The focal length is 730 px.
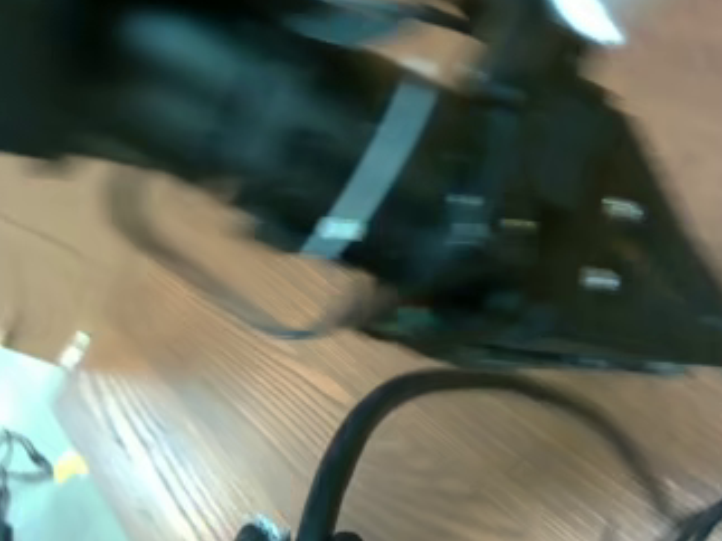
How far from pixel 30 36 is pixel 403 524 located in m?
0.478

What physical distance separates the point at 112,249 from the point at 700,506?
29.37 inches

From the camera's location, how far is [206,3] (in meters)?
0.173

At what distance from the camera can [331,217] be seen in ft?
0.599

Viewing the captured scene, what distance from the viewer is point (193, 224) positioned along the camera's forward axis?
895 mm

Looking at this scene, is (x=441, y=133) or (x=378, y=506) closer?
(x=441, y=133)

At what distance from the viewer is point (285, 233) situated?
19.2cm

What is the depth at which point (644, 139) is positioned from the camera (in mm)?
553

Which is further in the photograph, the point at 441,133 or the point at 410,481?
the point at 410,481

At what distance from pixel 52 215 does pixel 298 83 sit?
30.82 inches

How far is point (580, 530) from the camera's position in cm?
46.5

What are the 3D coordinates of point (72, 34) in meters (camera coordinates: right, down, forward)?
(-0.062, -0.051, 0.154)

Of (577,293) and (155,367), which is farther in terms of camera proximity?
(155,367)

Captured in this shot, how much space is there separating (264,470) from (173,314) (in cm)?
26.9

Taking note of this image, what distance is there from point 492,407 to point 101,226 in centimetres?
59.2

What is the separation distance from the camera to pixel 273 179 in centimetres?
17.9

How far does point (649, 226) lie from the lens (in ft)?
0.650

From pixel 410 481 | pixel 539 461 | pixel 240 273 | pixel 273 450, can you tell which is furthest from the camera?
pixel 240 273

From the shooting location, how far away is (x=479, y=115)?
0.186 meters

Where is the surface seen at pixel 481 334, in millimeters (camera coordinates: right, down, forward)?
(31, 17, 191)

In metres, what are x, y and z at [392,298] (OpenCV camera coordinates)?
(0.008, 0.008, 0.201)

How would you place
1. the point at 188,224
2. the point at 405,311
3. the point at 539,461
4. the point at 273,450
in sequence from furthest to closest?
the point at 188,224, the point at 273,450, the point at 539,461, the point at 405,311

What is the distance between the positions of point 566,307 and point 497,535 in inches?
14.26
